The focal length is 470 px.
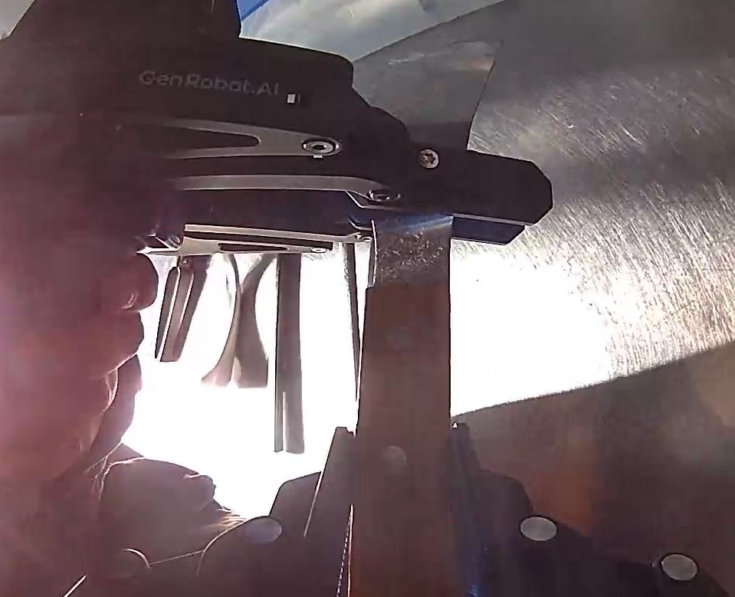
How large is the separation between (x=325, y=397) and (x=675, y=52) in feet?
0.95

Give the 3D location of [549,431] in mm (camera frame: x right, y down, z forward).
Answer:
(81, 59, 196)

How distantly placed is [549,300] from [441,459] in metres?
0.12

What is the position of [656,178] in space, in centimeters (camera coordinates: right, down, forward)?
(13.0, -5.6, 18.3)

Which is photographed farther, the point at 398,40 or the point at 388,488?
the point at 398,40

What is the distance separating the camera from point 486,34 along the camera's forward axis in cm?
26.1

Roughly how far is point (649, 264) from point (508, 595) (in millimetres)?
163

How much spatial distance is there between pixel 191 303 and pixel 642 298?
15.23 inches

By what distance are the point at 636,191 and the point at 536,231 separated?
0.05 meters

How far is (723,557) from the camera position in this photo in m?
0.13

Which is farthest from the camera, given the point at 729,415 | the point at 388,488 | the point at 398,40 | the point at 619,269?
the point at 398,40

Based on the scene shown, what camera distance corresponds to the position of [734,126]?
0.515ft

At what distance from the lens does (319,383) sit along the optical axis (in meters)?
0.30

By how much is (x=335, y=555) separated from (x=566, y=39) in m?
0.27

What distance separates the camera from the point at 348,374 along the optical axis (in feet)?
0.95

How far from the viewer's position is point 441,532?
0.10 meters

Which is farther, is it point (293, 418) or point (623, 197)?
point (293, 418)

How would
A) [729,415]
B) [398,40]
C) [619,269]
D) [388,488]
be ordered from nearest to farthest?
[388,488] → [729,415] → [619,269] → [398,40]

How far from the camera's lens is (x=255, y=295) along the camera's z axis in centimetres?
37.0

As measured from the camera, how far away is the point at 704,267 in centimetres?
16.1

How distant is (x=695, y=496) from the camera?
0.474 ft

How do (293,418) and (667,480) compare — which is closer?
(667,480)

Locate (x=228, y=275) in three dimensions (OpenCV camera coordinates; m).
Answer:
(-0.122, -0.021, 0.402)
